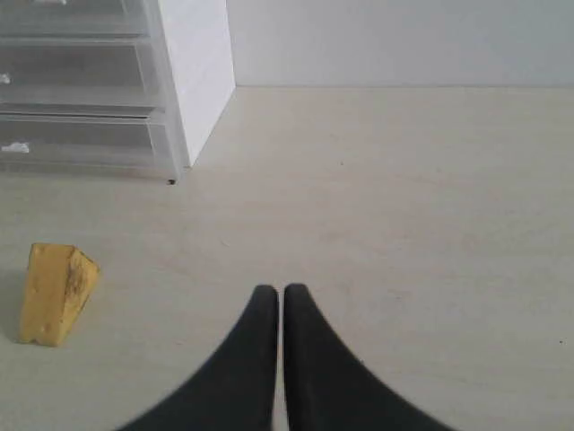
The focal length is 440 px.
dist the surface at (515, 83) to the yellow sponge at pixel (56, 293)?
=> 62.5 centimeters.
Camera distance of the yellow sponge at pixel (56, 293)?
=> 31.9 centimeters.
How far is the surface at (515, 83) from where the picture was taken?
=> 63.3 centimeters.
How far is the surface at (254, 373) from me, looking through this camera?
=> 7.4 centimeters.
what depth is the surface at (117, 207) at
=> 43.8 centimeters.
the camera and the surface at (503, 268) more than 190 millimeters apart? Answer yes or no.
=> Yes.
